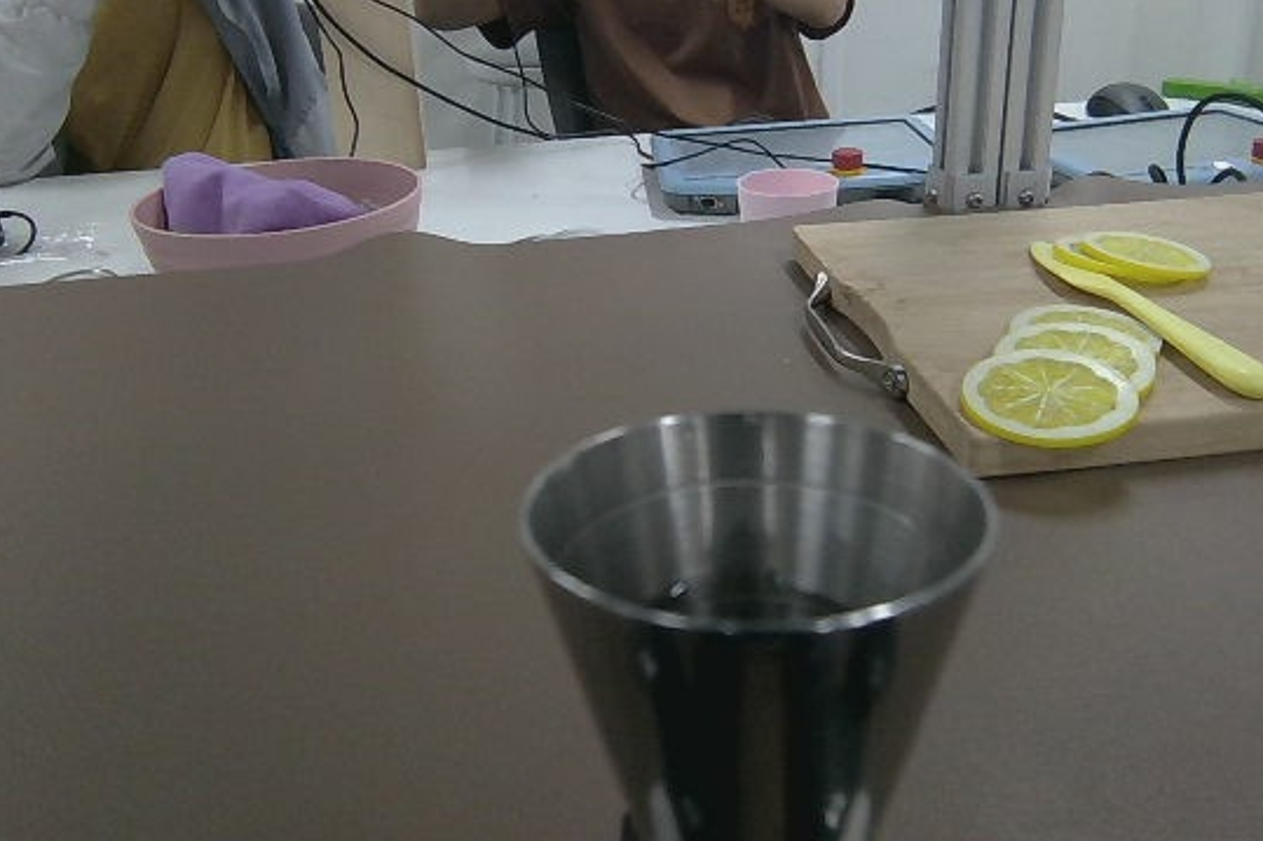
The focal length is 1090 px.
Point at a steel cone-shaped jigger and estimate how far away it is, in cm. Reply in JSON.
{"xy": [762, 577], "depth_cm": 19.9}
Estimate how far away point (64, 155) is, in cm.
131.7
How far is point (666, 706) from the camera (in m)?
0.147
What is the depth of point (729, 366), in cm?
46.5
